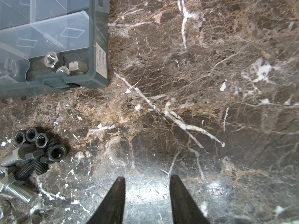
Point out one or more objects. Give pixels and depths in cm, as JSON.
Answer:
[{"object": "counter", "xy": [202, 96], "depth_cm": 16.3}]

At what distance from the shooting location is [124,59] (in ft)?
0.610

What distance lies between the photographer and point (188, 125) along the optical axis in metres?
0.163

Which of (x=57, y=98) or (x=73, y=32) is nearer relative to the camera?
(x=73, y=32)

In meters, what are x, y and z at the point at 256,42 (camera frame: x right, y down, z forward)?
(0.133, -0.081, 0.158)

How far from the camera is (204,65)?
0.166 m

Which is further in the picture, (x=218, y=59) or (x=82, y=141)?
(x=82, y=141)

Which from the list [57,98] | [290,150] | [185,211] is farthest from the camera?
[57,98]

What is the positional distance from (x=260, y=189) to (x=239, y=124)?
0.230 feet

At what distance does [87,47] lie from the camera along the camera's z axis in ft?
0.638

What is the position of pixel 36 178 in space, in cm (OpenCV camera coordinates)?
(-17.3, 9.6, 19.4)

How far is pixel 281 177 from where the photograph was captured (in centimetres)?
14.1

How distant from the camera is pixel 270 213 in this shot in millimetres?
140

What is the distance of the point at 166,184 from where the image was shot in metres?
0.161

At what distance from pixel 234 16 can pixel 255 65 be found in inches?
2.63

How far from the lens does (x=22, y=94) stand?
0.197 m

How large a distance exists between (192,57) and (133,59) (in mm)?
82

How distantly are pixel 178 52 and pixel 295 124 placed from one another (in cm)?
15.8
